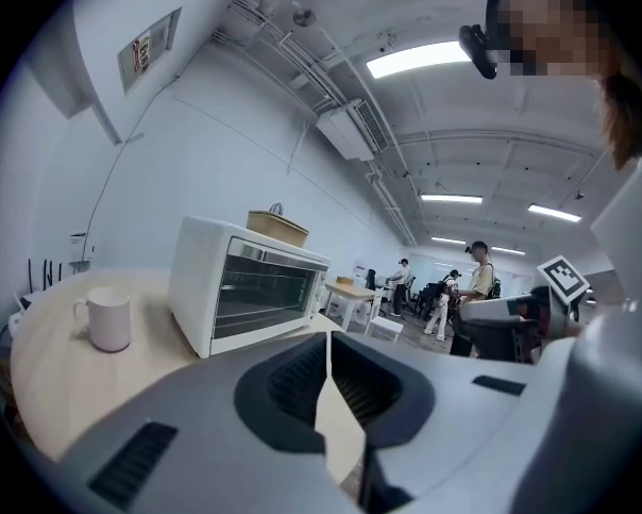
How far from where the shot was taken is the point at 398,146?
201.4 cm

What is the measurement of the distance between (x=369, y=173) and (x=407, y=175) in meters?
0.712

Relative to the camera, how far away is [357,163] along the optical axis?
3017 mm

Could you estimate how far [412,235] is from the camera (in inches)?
189.96

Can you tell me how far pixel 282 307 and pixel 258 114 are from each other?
2.247 m

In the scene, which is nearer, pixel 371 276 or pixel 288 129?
pixel 288 129

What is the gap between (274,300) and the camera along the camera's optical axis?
0.450m

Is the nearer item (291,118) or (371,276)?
(291,118)

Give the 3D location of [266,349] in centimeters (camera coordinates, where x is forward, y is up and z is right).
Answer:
(8.0, -5.2, -3.1)

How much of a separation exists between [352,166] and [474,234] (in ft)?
15.237

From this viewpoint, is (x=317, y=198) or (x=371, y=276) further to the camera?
(x=371, y=276)

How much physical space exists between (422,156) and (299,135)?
2.378m

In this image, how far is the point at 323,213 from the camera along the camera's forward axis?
8.654 ft

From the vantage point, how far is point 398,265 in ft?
16.838

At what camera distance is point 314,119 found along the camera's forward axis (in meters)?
2.060

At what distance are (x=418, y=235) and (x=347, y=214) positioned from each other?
3.490 meters

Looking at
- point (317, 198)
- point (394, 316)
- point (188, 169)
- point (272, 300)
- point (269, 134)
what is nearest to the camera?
point (272, 300)

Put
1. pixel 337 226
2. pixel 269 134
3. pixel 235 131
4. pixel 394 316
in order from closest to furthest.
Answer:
pixel 235 131
pixel 269 134
pixel 337 226
pixel 394 316

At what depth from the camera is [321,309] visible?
9.862ft

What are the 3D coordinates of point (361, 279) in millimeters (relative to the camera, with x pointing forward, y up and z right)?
(3549, -510, 928)

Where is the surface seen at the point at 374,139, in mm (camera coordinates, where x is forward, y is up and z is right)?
(1982, 1735, 779)

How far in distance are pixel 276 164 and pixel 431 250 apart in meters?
5.300

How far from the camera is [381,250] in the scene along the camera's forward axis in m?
4.597
